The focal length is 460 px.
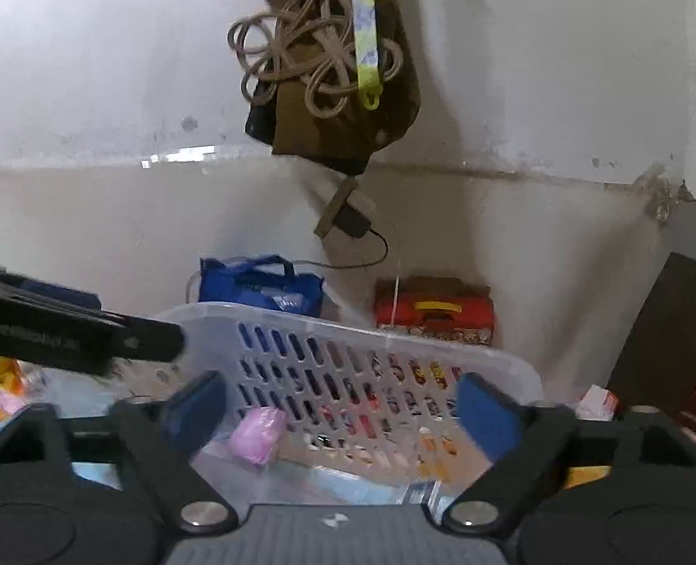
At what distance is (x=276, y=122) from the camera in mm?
688

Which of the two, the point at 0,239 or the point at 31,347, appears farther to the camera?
the point at 0,239

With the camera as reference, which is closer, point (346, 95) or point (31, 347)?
point (31, 347)

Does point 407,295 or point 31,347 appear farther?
point 407,295

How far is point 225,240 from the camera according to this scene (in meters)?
0.942

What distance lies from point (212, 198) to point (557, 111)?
77.9 cm

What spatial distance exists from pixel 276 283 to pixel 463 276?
402 mm

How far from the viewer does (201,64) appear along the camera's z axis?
847mm

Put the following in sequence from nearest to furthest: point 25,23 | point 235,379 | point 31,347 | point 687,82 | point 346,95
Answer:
point 31,347 → point 235,379 → point 346,95 → point 25,23 → point 687,82

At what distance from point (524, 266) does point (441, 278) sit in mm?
198

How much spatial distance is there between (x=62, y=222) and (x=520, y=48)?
110.6 cm

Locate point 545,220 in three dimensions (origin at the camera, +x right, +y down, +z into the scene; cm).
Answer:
(44.2, -13.6, 95.8)

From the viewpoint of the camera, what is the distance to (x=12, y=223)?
0.902 meters

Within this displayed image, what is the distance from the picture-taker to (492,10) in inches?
33.01

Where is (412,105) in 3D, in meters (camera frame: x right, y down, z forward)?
(0.103, -0.284, 0.693)

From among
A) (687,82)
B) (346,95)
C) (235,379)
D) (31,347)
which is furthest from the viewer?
(687,82)

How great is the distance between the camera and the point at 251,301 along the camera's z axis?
0.839 m

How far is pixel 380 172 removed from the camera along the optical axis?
0.923 m

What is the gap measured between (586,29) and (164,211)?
1.047 metres

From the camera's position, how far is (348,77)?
2.073 ft

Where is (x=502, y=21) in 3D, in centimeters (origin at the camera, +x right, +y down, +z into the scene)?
(33.9, -56.6, 84.5)

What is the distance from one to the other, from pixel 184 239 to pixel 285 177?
0.837 feet

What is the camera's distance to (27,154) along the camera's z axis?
0.865 metres
